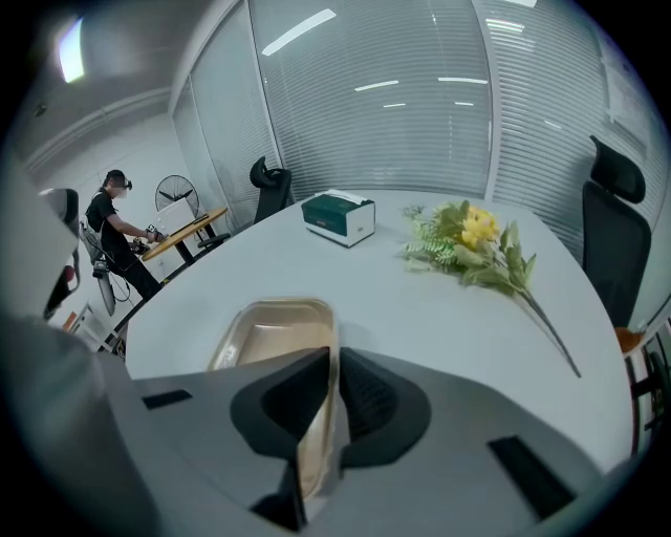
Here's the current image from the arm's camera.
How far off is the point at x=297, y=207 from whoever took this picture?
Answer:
That's 0.649 metres.
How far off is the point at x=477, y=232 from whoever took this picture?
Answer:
That's 0.161 metres.
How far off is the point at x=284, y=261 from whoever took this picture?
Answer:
That's 0.313 metres.
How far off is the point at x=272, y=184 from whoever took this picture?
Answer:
That's 0.720 metres.
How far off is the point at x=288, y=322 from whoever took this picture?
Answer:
That's 0.169 metres.
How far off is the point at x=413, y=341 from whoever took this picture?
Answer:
That's 0.149 metres.
